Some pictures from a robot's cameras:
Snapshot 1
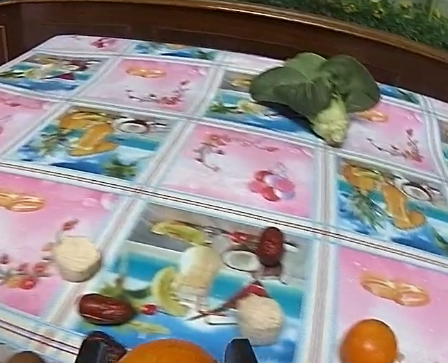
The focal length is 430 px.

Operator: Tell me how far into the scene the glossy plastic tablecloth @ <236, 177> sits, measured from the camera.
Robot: ~0.370 m
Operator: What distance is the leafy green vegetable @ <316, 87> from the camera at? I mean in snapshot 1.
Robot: ~0.446 m
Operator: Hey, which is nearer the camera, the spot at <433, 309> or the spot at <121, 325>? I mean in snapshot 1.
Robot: The spot at <121, 325>
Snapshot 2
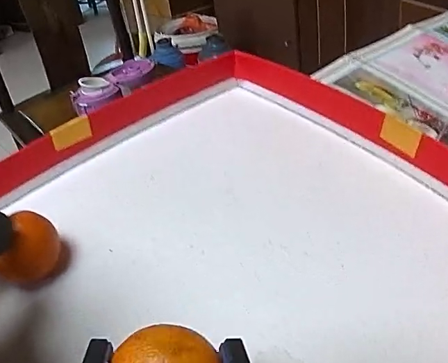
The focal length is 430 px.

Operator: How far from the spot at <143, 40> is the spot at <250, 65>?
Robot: ~1.922 m
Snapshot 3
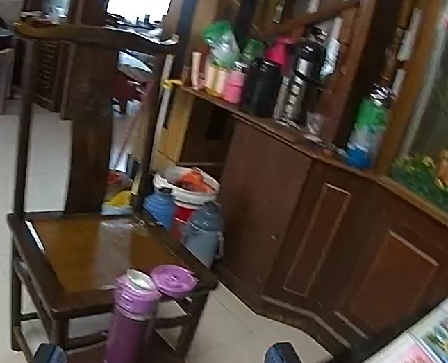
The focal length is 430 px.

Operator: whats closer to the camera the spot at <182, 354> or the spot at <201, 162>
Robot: The spot at <182, 354>
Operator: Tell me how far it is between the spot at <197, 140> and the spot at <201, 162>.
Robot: ~0.123 m
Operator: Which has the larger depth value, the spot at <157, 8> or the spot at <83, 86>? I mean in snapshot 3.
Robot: The spot at <157, 8>
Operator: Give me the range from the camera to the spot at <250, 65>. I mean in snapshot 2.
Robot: ~0.299 m
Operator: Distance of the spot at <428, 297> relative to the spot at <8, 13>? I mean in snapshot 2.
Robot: ~4.435 m
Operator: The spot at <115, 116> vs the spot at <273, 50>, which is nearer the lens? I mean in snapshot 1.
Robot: The spot at <115, 116>
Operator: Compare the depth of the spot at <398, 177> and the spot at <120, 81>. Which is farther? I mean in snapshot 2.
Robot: The spot at <120, 81>
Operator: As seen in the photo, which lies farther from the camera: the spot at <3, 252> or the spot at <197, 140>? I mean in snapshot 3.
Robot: The spot at <197, 140>
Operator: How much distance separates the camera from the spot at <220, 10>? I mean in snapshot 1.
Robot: ~1.243 m
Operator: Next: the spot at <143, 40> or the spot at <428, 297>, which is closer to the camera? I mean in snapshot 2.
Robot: The spot at <428, 297>
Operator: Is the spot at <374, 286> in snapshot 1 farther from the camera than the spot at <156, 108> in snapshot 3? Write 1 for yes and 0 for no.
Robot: 0
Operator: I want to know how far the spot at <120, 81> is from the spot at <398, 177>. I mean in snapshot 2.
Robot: ~0.421 m
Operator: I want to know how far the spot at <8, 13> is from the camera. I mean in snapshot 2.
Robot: ~3.620 m
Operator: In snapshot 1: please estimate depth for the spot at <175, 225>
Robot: ~0.305 m
